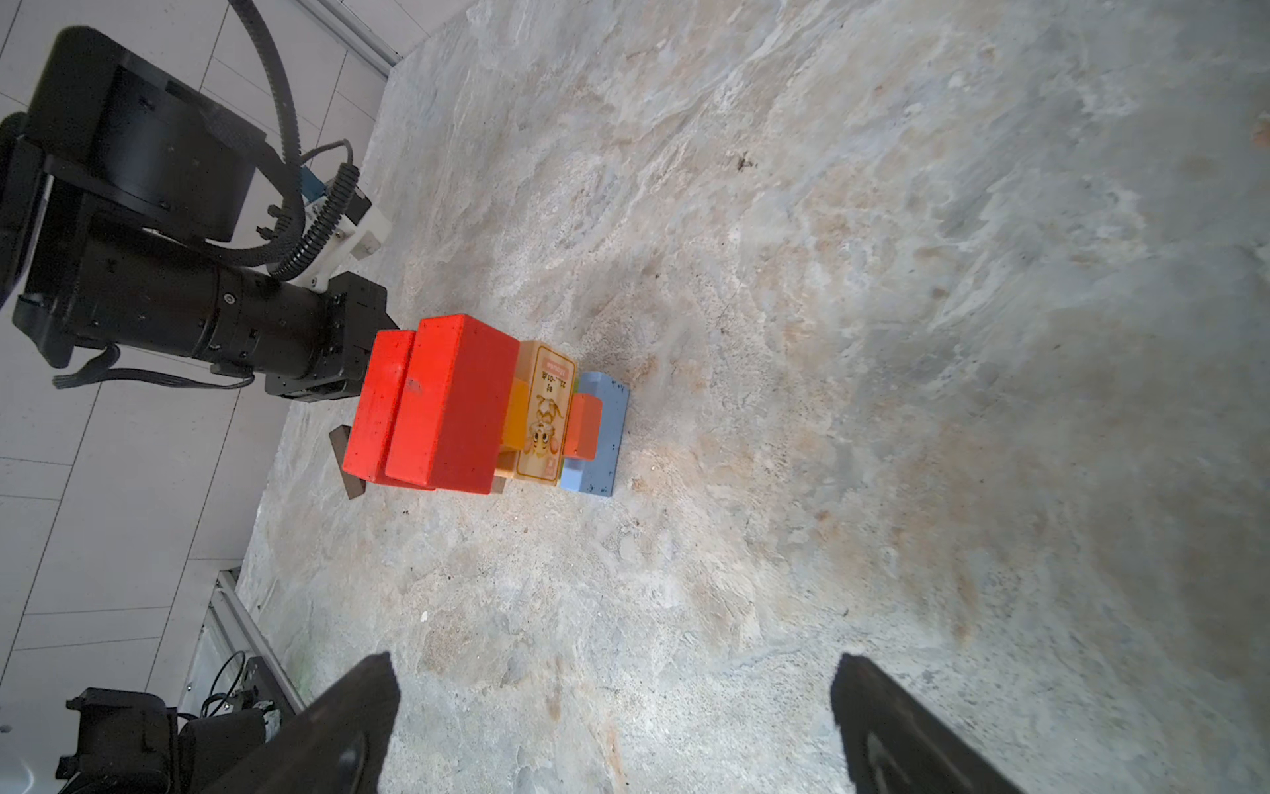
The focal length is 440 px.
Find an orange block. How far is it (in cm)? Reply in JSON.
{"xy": [584, 406], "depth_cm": 21.9}
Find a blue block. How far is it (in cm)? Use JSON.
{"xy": [584, 475], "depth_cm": 23.0}
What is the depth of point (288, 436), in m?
0.577
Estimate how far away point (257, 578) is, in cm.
54.2
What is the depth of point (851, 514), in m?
0.179
